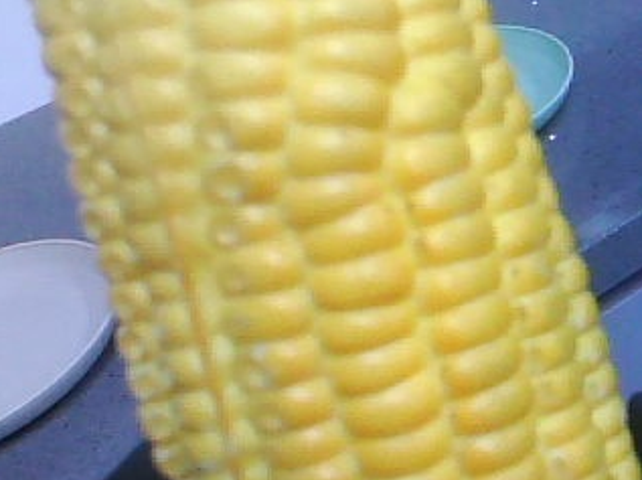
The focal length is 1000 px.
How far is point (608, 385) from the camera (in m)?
0.101
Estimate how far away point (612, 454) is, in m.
0.098
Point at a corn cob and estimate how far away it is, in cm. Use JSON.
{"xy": [365, 349], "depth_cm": 8.3}
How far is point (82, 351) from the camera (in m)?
0.614
